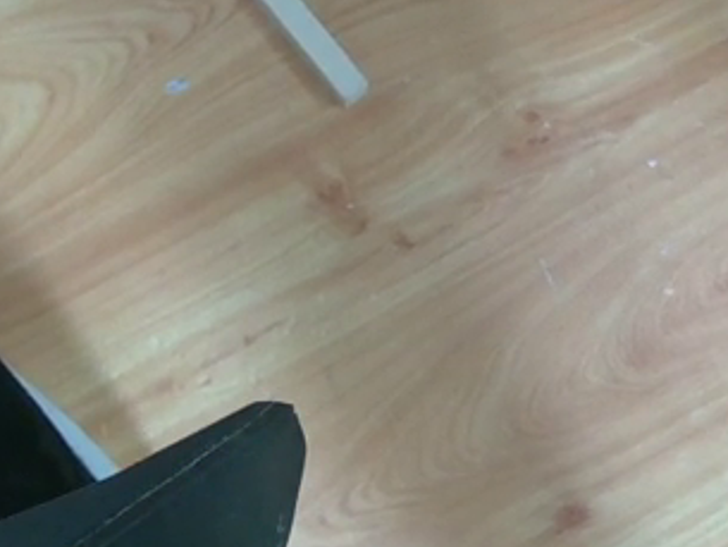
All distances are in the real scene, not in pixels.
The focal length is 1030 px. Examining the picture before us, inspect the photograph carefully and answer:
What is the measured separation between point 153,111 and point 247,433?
1.093 feet

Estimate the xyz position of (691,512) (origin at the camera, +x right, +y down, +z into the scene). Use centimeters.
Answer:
(14.8, 10.9, 44.9)

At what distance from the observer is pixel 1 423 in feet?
1.161

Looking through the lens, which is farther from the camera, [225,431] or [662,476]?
[662,476]

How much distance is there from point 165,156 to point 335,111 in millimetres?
71

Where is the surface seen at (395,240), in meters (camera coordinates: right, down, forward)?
(0.015, -0.014, 0.449)

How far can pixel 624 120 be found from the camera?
17.81 inches

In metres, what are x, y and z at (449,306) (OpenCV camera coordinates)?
(0.038, 0.014, 0.449)

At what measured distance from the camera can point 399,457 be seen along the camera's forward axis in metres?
0.447

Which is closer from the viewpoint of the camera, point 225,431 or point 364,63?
point 225,431

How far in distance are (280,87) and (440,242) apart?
0.092 m

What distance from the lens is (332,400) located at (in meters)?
0.447

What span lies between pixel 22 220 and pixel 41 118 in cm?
4.2

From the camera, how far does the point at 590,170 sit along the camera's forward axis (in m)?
0.452

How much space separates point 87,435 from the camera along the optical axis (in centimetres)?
43.4

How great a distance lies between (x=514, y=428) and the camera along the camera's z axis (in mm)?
449

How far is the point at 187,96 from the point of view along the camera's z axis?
449mm

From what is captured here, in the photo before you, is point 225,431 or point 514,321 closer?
point 225,431

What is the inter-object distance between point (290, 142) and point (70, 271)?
0.101 m

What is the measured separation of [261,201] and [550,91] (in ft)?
0.435

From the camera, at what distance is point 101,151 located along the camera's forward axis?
447mm
